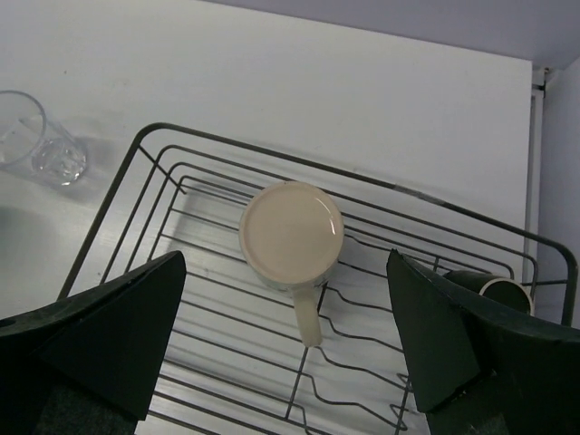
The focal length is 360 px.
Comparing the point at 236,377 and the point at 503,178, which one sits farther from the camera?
the point at 503,178

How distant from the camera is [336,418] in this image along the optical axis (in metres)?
0.370

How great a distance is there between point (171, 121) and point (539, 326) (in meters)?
0.450

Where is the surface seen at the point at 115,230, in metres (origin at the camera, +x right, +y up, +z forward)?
(-0.212, -0.017, 0.414)

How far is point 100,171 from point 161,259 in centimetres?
36.2

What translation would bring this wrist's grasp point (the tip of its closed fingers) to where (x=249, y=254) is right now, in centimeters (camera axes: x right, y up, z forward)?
(-2.8, -0.8, 10.0)

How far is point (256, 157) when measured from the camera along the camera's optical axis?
17.22 inches

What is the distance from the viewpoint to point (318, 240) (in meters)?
0.250

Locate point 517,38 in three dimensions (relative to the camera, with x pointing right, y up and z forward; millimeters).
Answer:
(278, 224, 445)

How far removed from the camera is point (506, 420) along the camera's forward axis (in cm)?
6.9

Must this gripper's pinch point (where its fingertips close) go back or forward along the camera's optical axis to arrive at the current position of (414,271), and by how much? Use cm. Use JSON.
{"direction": "back", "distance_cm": 3.1}

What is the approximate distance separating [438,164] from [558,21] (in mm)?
210

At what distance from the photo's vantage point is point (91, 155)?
1.431 feet

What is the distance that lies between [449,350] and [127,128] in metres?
0.460

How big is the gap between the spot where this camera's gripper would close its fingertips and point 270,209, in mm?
111

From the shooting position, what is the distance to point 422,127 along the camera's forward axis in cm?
44.9

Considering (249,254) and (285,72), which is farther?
(285,72)

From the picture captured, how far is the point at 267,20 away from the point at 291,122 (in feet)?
0.516

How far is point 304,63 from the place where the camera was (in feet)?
1.536

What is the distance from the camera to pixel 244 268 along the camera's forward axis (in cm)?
40.6

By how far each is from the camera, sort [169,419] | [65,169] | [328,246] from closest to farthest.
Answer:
[328,246], [169,419], [65,169]

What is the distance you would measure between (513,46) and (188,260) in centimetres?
49.2

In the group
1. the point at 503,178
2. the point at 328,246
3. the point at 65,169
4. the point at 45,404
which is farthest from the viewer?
the point at 503,178

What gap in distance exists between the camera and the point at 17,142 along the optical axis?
40.1cm

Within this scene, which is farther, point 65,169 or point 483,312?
point 65,169

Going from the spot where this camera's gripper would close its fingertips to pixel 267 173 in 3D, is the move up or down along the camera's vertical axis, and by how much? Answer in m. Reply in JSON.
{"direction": "up", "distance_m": 0.065}

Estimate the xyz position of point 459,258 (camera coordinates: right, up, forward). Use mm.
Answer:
(187, -50, 410)
